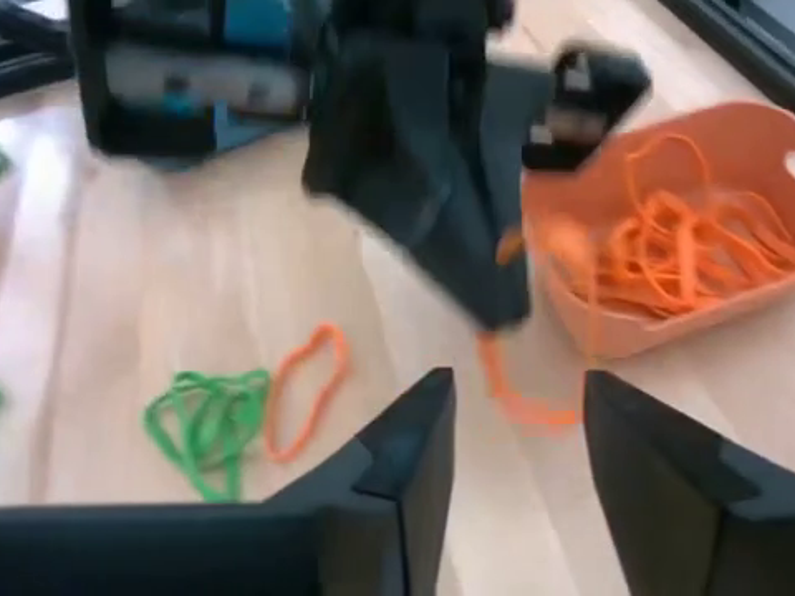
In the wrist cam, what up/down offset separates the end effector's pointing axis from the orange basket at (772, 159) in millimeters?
The gripper's vertical error to the orange basket, expressed in its own frame, is 24 millimeters up.

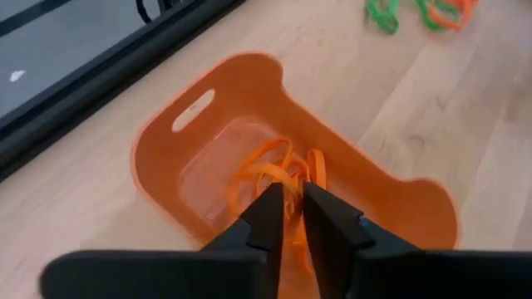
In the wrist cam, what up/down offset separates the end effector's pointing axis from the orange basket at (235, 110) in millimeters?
The gripper's vertical error to the orange basket, expressed in its own frame, is 19 millimeters up.

